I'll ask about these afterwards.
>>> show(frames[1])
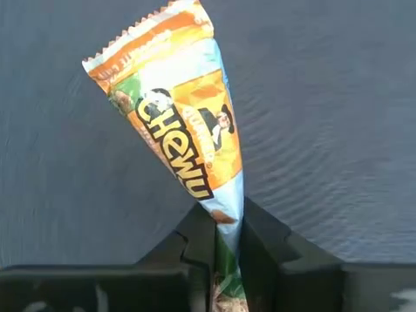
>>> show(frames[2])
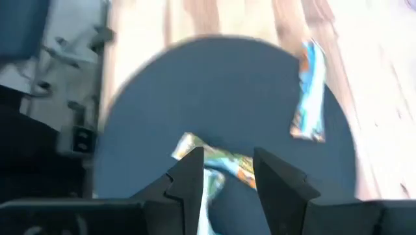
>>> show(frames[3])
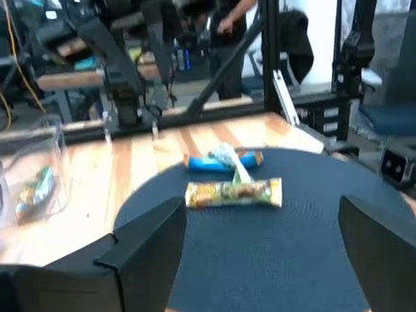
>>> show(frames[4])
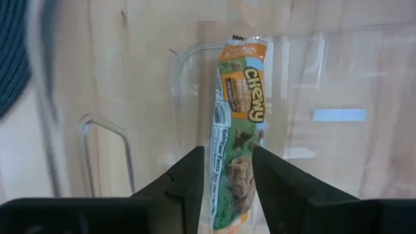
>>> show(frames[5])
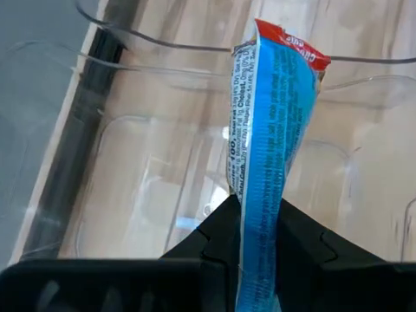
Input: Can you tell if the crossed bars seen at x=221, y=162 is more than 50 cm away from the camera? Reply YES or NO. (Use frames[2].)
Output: NO
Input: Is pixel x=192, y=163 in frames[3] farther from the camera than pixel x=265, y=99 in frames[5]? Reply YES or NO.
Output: YES
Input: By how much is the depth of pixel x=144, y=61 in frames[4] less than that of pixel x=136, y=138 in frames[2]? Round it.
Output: 19 cm
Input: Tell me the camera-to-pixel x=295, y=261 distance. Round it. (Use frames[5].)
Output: 7 cm
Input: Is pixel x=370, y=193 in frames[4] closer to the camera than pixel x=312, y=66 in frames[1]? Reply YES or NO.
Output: NO
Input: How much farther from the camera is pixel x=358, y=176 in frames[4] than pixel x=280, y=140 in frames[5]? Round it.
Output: 9 cm
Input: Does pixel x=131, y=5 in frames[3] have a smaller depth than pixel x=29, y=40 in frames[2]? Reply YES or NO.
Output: YES
